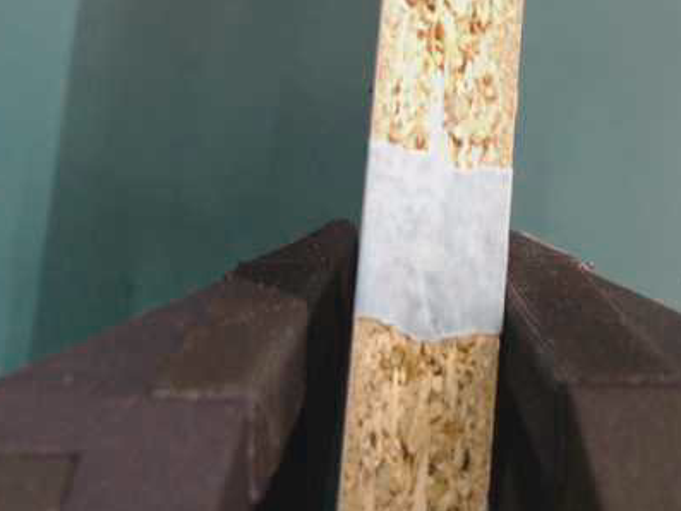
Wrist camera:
From where the picture was taken, pixel (429, 59) is about 11.2 centimetres away.
Pixel (86, 354) and pixel (584, 222) differ in depth, and the closer of them is pixel (86, 354).
In this image, the depth of pixel (295, 228) is roughly 13.8 centimetres.
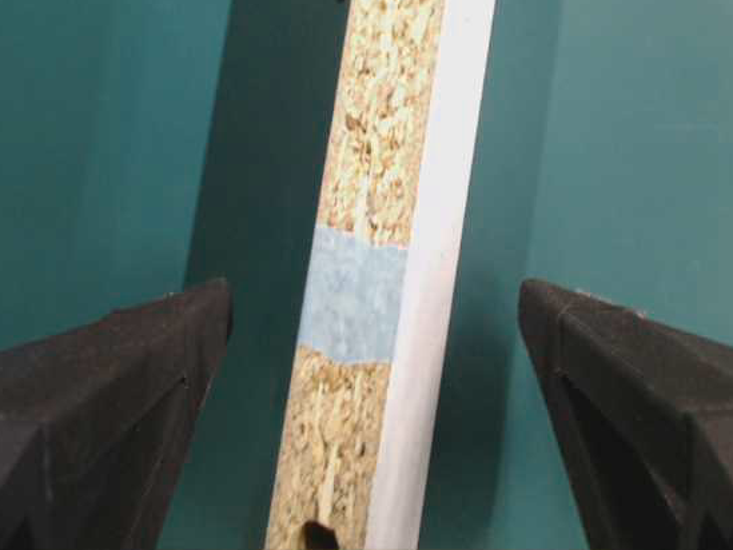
From where the picture was taken, pixel (658, 114) is about 17.4 centimetres away.
Pixel (730, 277) and the board at (389, 258) differ in depth, and the closer of them is the board at (389, 258).
In this image, the depth of pixel (628, 52) is roughly 17.6 centimetres.
